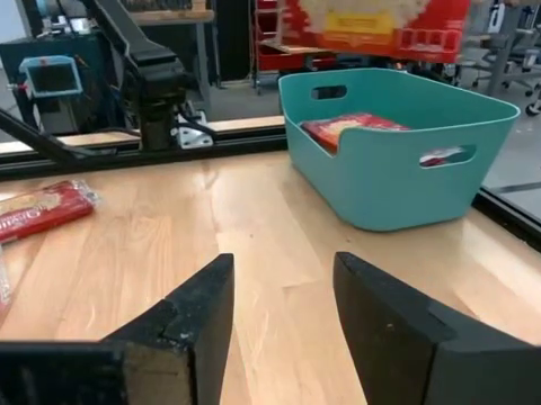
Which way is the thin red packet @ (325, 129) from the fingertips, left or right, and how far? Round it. 3 in right or so.
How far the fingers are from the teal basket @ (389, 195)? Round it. 11 in.
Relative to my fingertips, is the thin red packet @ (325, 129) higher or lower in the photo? The thin red packet @ (325, 129) is higher in the photo.
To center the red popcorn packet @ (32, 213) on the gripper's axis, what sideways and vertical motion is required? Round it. Move 10 in left and 4 in down.
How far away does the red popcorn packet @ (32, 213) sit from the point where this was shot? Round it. It's 17 in away.
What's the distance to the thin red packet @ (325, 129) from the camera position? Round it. Looks like 18 in.
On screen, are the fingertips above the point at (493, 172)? No.
